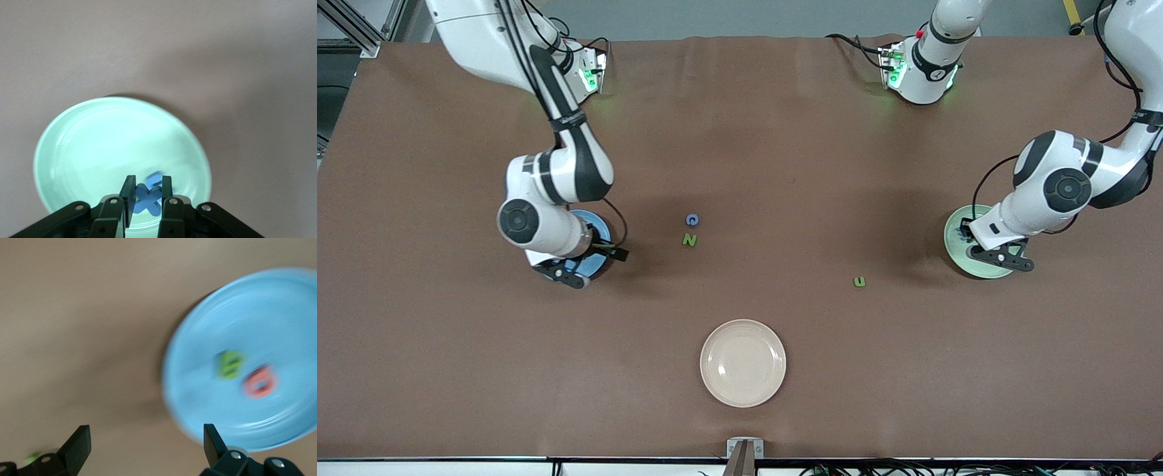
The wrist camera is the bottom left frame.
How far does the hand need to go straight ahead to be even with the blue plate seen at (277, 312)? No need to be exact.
0.04 m.
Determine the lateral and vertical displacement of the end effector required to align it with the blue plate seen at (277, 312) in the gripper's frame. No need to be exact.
0.13 m to the right, 0.10 m up.
